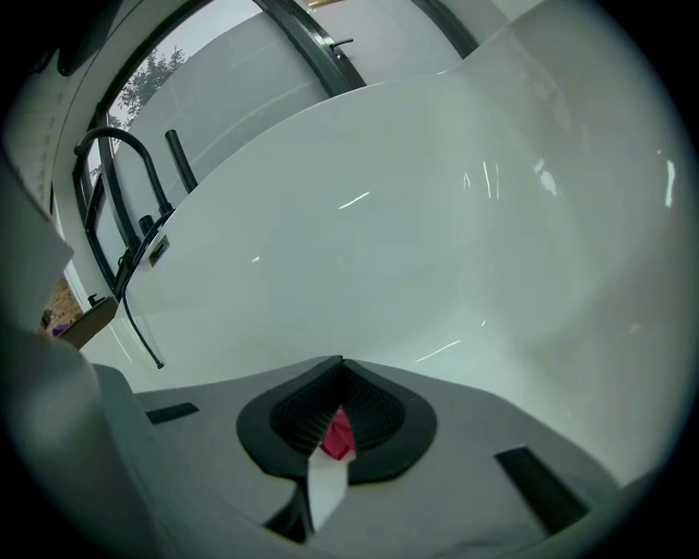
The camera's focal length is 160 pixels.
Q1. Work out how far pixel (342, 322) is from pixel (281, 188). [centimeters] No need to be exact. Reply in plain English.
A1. Close to 24 cm.

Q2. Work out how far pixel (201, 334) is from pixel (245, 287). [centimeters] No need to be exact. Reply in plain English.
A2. Close to 19 cm.

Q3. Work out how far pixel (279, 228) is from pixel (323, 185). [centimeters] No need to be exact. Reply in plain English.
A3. Close to 9 cm.

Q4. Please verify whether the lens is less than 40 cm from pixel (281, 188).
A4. yes

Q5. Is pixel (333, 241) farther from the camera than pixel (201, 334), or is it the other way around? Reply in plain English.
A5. Pixel (201, 334), it's more distant.

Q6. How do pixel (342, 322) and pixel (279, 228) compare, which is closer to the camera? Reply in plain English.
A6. Closer: pixel (279, 228)

